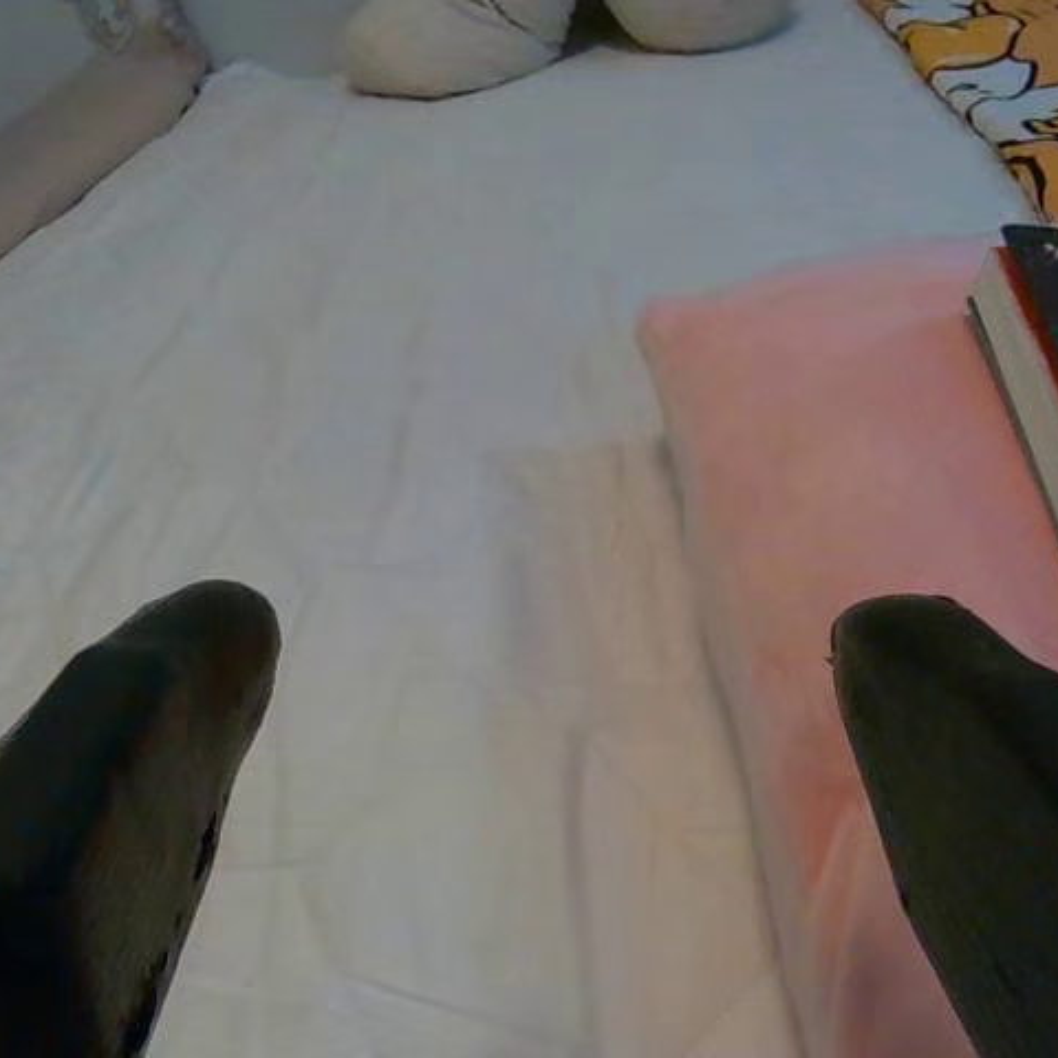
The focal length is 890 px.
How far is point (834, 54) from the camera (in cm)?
83.9
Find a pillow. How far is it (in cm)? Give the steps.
Location: (417, 49)
Endpoints: (344, 49), (558, 49)
Span in the image = 558 − 344 = 214 px
Actual span ≈ 23.3 cm
Depth = focal length × actual span / span in the image = 890 × 23.3 / 214 = 96.9 cm
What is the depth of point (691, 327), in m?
0.342
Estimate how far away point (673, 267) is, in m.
0.588
